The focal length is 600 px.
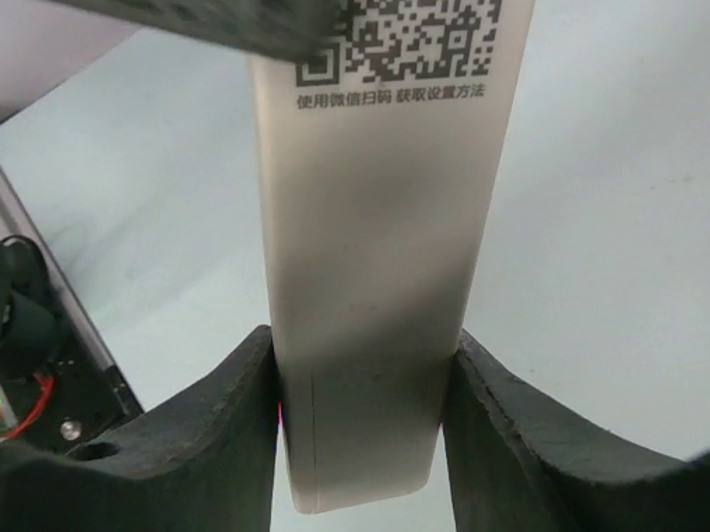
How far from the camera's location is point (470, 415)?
0.109m

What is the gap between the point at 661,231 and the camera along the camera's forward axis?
1.438 feet

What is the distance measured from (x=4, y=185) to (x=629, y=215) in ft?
1.823

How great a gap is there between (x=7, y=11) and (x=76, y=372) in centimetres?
38.4

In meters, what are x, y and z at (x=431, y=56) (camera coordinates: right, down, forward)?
(0.010, -0.027, 0.076)

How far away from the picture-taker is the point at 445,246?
0.101 m

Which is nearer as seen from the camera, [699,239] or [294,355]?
[294,355]

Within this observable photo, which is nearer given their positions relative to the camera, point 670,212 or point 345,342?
point 345,342

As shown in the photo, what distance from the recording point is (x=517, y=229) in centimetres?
46.0

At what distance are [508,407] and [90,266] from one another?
49.7 cm

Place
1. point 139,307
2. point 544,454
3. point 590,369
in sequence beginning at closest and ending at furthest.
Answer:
point 544,454 < point 590,369 < point 139,307

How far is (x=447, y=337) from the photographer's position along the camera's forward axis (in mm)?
118

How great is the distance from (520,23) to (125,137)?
55.9 cm

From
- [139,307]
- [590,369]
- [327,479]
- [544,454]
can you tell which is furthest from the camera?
[139,307]

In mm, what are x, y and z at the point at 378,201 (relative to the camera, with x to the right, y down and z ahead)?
(4, -10, 92)

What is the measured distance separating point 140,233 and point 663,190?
0.427 meters

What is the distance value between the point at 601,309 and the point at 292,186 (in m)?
0.385

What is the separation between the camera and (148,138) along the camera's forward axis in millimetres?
567

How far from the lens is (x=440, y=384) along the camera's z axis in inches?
5.04

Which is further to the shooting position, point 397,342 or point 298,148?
point 397,342

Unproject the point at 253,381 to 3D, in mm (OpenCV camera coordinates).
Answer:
(-18, 21, 109)

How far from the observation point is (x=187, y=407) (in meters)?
0.094

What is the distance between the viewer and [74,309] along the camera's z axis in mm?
501
